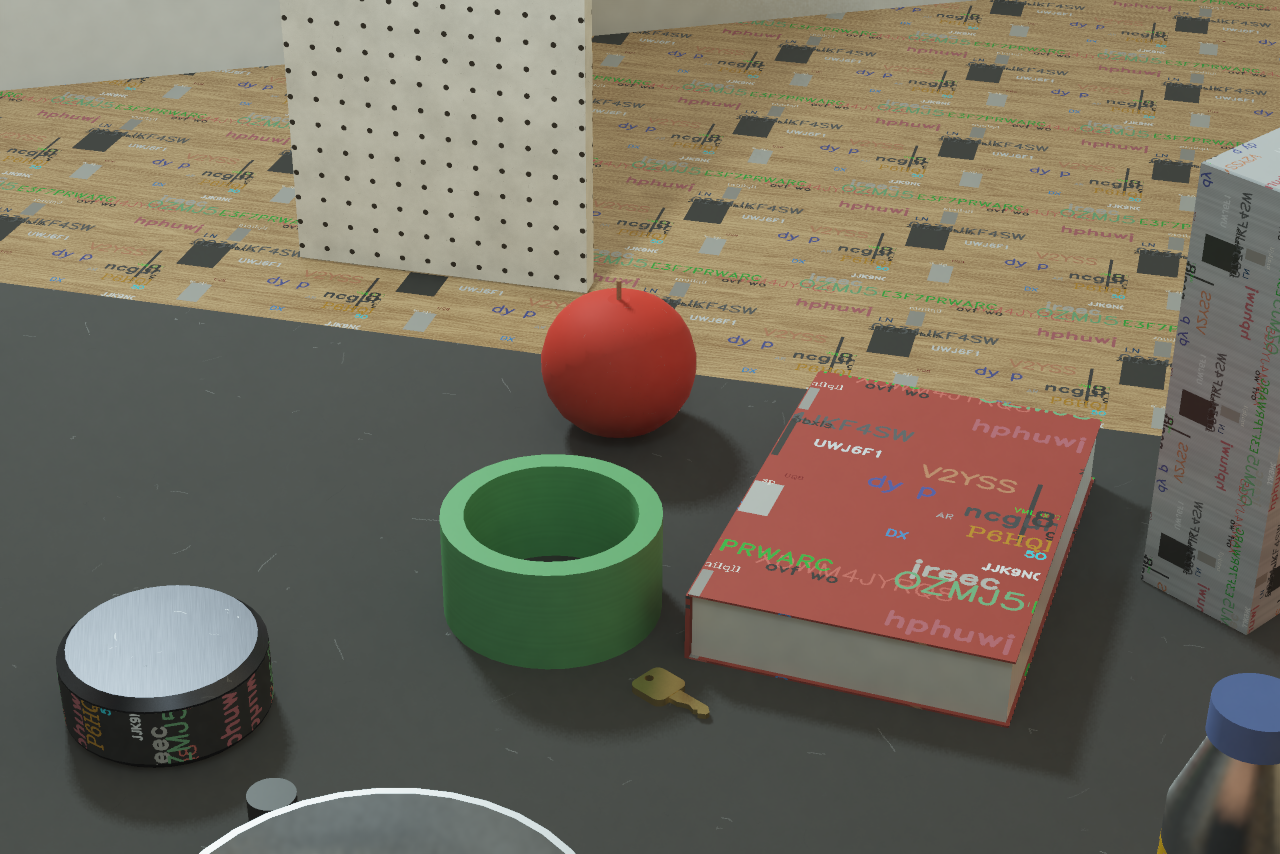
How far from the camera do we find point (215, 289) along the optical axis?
3214mm

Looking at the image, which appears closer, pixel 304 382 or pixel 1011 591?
pixel 1011 591

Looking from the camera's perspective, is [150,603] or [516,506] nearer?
[150,603]

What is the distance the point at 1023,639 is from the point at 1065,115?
117.59 inches

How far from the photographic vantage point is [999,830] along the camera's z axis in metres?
0.863

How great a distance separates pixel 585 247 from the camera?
316.5 cm

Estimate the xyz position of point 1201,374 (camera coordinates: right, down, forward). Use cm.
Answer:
(23.6, -2.2, 94.1)

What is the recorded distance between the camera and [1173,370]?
3.124 ft

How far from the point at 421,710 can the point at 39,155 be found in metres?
2.886

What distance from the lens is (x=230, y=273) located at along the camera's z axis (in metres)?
3.258

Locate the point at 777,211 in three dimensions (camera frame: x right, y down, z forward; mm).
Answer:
(212, -332, 3449)

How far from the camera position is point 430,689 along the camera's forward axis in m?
0.937

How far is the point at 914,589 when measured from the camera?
3.095 ft

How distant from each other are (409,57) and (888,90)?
3.567ft

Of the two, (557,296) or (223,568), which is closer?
(223,568)

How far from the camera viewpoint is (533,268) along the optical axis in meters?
3.204

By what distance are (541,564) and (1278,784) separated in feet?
1.115
